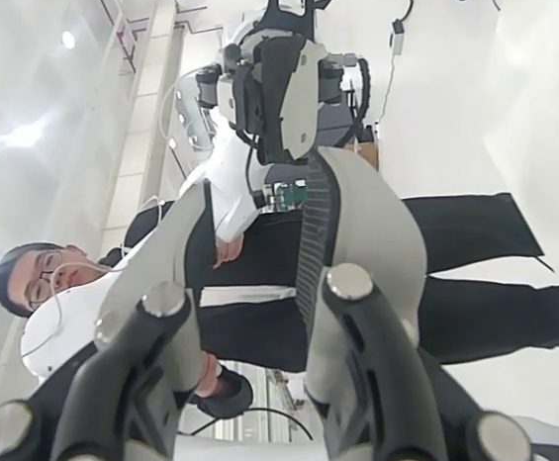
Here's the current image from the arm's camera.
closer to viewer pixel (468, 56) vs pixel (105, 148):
pixel (468, 56)
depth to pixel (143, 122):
5.57 metres
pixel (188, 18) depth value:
6.16 metres
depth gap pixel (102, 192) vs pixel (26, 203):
0.97 metres
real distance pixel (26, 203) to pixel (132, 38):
3.11 metres
